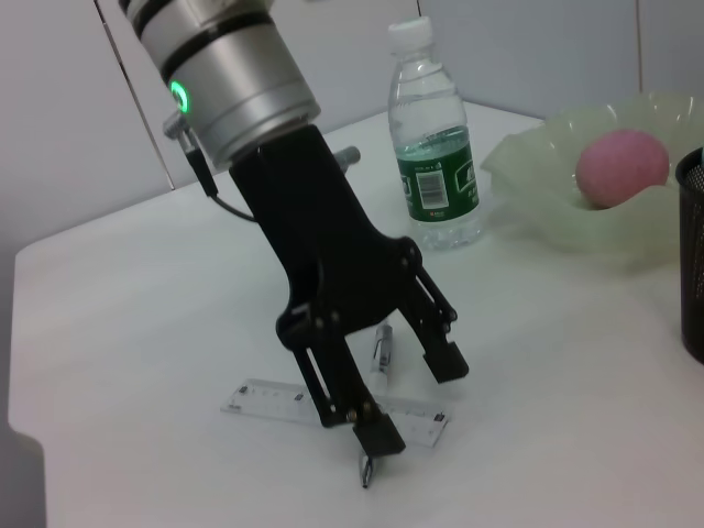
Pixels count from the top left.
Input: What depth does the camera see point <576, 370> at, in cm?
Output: 38.6 centimetres
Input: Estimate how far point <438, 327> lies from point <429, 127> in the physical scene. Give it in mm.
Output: 201 millimetres
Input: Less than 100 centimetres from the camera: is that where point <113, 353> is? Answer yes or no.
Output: Yes
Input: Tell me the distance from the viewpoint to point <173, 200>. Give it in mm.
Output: 837 millimetres
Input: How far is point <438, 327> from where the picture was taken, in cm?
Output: 35.4 centimetres
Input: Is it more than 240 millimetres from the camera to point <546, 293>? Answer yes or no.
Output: Yes
